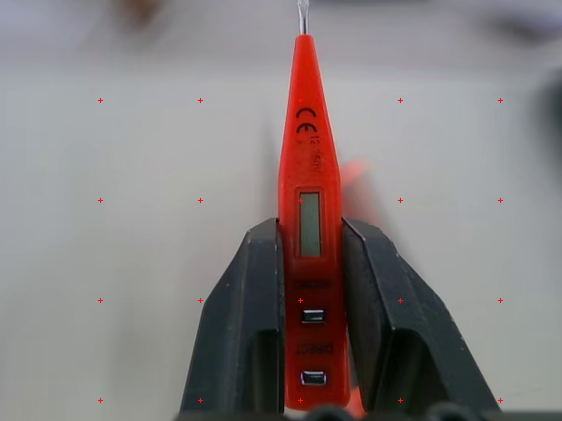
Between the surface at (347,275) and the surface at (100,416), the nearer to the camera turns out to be the surface at (347,275).
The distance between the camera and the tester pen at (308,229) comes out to 8.7 centimetres.
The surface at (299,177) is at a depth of 9.0 centimetres.
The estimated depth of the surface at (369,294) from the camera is 6.8 centimetres.
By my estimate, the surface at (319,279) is 8.5 centimetres from the camera.
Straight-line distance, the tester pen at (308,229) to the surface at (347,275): 1.4 centimetres.
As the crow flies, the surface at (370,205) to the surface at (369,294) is 10.2 centimetres.
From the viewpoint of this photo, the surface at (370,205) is 16.4 centimetres away.
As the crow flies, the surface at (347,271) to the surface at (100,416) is 8.7 centimetres.
